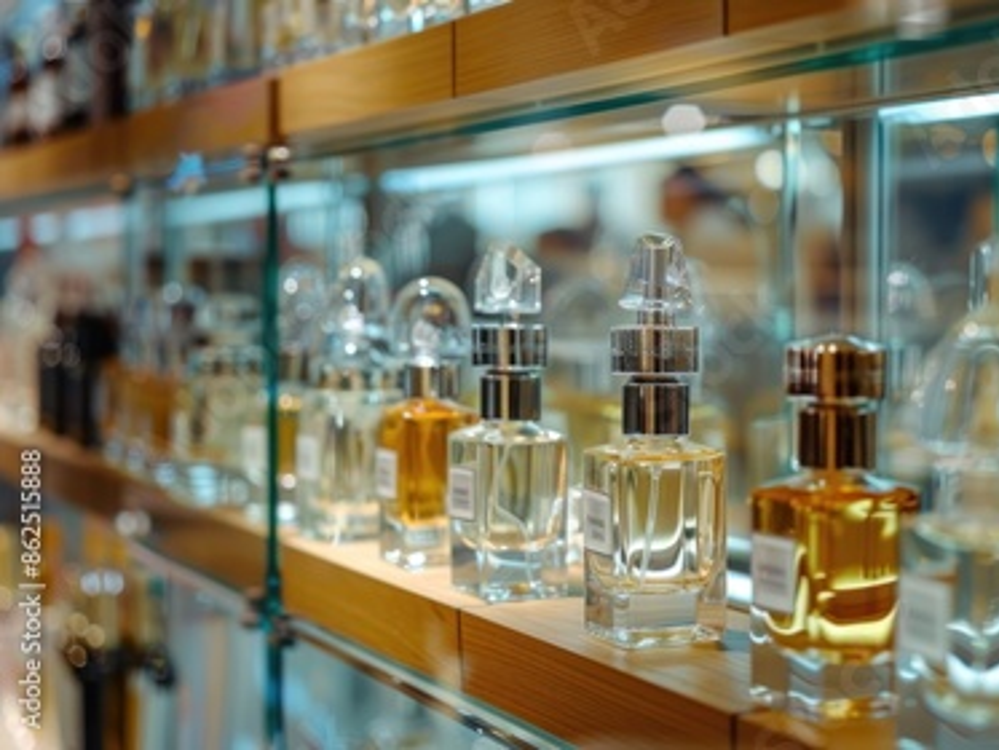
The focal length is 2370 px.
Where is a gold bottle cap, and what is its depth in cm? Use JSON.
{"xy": [834, 368], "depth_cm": 64.5}
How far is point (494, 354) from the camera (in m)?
0.813
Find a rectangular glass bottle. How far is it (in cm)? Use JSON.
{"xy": [828, 545], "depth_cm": 64.5}
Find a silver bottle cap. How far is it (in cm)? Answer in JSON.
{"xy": [654, 312], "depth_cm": 73.6}
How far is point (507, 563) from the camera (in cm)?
81.9
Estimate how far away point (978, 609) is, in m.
0.612
